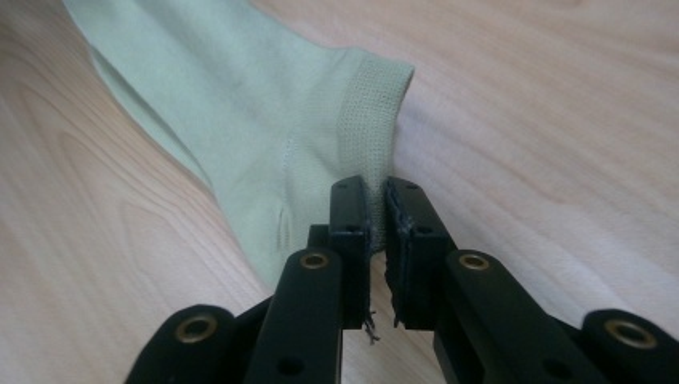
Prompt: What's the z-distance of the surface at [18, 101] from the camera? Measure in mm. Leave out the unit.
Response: 192

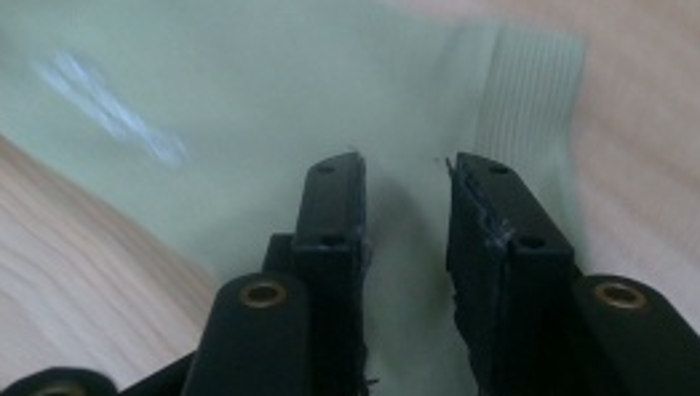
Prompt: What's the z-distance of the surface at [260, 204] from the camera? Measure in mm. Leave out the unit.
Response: 120

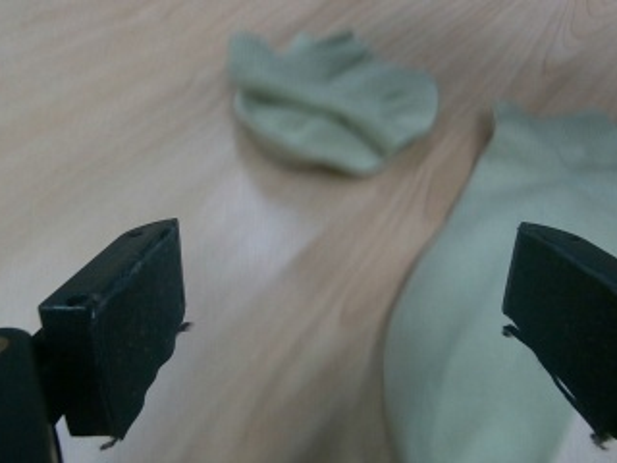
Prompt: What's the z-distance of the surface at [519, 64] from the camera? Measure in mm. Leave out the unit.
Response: 233

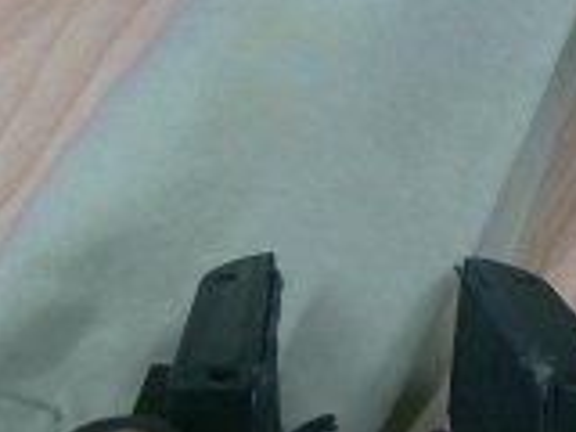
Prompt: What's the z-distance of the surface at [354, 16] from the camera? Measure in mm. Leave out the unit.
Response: 128

